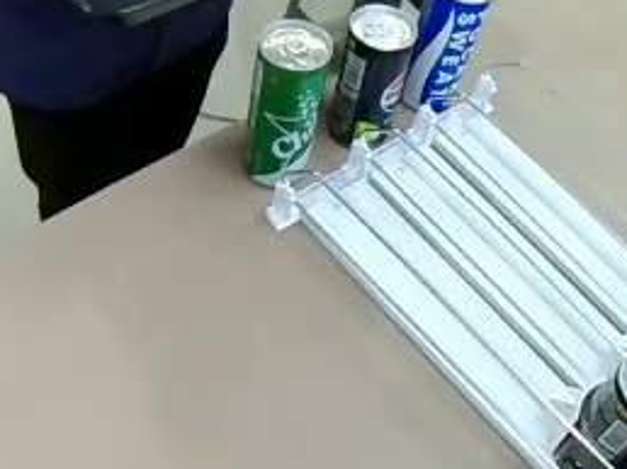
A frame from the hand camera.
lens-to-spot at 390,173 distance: 73 cm
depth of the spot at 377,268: 67 cm
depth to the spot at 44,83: 83 cm
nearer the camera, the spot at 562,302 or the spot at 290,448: The spot at 290,448
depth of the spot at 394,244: 68 cm
